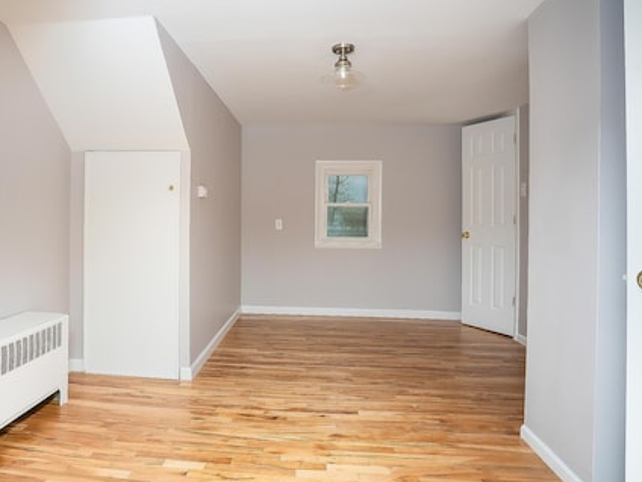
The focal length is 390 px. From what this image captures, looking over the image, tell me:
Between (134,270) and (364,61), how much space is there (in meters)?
2.30

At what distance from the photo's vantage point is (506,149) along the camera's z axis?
173 inches

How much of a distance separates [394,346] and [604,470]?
2167 mm

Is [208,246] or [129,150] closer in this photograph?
[129,150]

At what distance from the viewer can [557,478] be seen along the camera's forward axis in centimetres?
209

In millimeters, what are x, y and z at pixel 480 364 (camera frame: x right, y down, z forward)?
(1292, 1025, 3621)

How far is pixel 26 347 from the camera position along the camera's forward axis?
6.53 ft

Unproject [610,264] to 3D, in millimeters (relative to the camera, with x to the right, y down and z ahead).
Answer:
(1152, 87, 1813)

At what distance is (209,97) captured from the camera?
10.7 ft

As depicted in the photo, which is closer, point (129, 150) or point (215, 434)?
point (215, 434)

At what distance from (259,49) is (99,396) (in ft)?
8.43

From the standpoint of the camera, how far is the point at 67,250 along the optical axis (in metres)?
2.77

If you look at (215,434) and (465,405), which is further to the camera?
(465,405)

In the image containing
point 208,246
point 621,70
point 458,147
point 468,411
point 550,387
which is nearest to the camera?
point 621,70

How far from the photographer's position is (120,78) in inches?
91.6

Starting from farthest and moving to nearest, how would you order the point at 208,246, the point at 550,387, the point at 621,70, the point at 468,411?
1. the point at 208,246
2. the point at 468,411
3. the point at 550,387
4. the point at 621,70

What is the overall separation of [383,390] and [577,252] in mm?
1595

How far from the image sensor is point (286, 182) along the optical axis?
4.93 meters

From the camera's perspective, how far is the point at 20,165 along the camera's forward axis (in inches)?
87.7

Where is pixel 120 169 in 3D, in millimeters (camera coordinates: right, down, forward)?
(-1551, -552, 2796)

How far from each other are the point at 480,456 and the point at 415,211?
10.5ft

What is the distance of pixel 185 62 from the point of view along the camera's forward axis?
102 inches

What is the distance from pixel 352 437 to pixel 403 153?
3.55 meters
